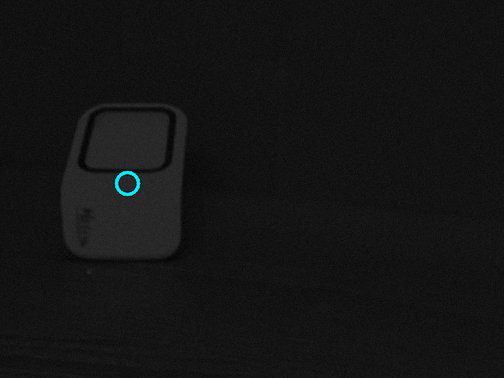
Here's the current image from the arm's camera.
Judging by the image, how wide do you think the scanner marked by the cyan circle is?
~9.1 centimetres
